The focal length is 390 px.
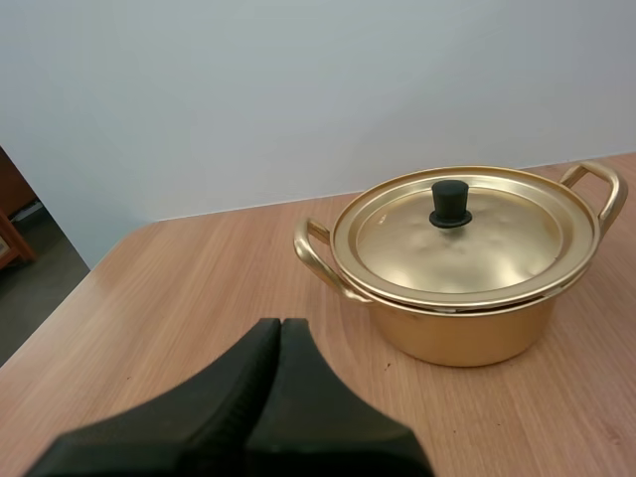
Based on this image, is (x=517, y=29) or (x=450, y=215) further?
(x=517, y=29)

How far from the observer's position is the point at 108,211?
532 mm

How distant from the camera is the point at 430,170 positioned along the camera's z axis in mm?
331

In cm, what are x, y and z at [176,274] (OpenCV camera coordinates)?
(-16.2, 4.1, 42.0)

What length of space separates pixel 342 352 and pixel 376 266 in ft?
0.250

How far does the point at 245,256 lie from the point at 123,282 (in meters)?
0.141

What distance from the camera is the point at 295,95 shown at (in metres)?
0.433

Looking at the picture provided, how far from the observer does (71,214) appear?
0.537 m

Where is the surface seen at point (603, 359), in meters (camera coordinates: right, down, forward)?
(0.173, 0.076, 0.237)

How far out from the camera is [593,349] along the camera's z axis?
24.5 centimetres

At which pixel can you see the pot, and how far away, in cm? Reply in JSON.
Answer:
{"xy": [466, 288], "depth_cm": 21.6}

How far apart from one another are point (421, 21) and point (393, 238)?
9.99 inches

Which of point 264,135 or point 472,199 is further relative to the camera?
point 264,135

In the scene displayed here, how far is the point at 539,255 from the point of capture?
22.6 centimetres

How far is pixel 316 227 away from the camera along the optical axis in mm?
292

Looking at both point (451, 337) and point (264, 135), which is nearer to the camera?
point (451, 337)

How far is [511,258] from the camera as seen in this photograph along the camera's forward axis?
0.739 ft
